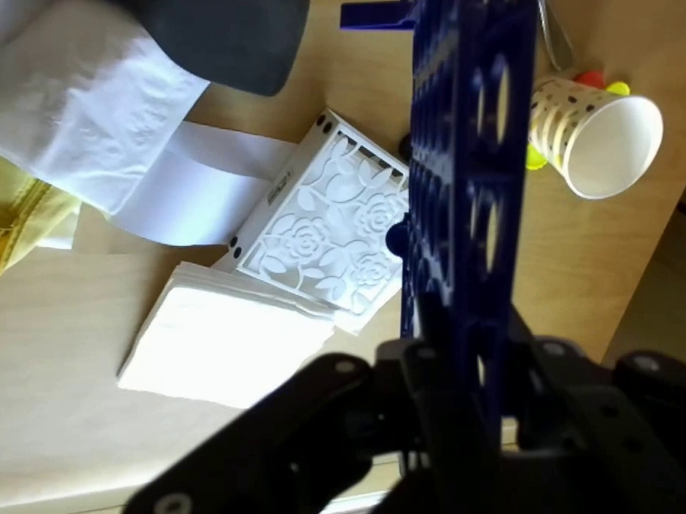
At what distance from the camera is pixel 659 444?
0.09 meters

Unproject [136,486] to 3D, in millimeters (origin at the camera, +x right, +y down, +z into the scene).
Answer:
(-241, 269, 664)

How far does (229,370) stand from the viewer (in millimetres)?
571

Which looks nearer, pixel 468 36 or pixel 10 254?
pixel 468 36

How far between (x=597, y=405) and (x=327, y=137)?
1.289 ft

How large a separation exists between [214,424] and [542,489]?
61.4 centimetres

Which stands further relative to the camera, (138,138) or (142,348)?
(142,348)

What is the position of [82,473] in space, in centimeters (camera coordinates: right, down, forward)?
(-28.6, 23.9, 62.7)

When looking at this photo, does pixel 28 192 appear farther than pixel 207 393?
No

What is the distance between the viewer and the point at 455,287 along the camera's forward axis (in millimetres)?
123

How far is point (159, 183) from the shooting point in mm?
435

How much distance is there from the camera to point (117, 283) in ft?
1.70

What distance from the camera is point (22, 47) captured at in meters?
0.37

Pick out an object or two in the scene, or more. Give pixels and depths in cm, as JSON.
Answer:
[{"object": "napkin holder", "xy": [336, 232], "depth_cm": 52.0}]

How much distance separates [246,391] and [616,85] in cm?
48.6

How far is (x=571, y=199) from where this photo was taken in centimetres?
61.8

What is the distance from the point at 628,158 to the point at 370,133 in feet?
0.75

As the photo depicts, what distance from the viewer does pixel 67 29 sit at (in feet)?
1.22
